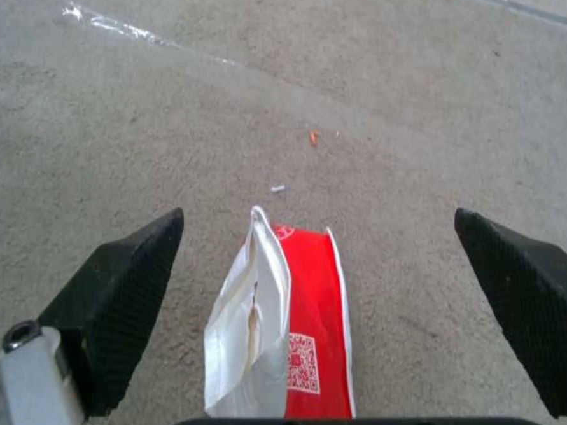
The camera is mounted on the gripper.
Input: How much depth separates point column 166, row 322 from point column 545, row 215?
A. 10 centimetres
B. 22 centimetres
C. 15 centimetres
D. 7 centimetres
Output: A
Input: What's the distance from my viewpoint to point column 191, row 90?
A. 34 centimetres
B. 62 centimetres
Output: A
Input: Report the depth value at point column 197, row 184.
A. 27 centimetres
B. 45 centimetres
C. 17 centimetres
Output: A
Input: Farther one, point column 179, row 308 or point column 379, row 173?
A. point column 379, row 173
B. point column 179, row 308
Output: A
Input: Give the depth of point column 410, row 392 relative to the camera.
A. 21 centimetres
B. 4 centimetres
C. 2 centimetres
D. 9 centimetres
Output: A
